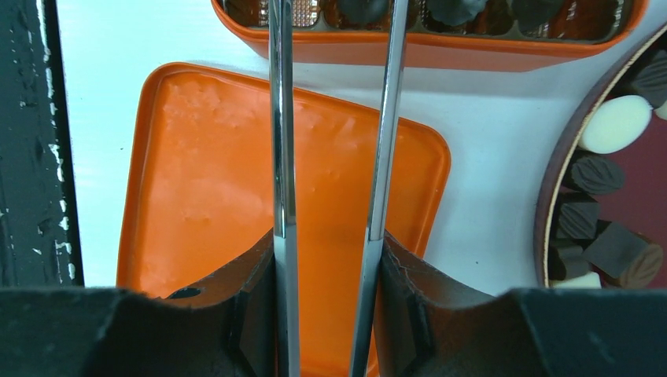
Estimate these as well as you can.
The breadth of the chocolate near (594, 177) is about 0.9 inches.
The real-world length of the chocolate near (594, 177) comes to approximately 1.3 inches.
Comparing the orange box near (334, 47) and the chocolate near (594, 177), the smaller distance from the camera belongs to the orange box.
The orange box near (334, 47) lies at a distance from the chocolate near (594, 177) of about 6.4 inches.
